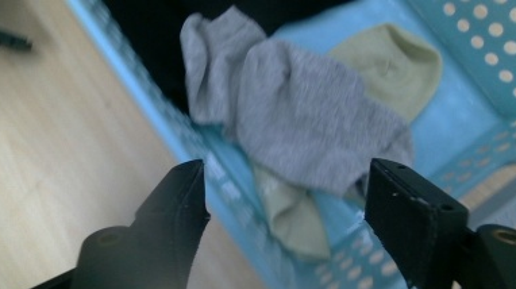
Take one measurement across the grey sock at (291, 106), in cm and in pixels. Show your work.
Actual span ≈ 8.0 cm
Edges: (261, 164), (318, 55)
Apparent span = √((318 − 261)² + (164 − 55)²) = 123 px
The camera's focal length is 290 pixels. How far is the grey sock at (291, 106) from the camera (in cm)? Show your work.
Depth = focal length × actual span ÷ apparent span = 290 × 8.0 ÷ 123 = 18.9 cm
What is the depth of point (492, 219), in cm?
13.3
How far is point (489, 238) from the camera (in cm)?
6.1
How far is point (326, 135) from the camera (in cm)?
20.3
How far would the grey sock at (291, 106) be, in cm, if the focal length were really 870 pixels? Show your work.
Depth = focal length × actual span ÷ apparent span = 870 × 8.0 ÷ 123 = 56.6 cm
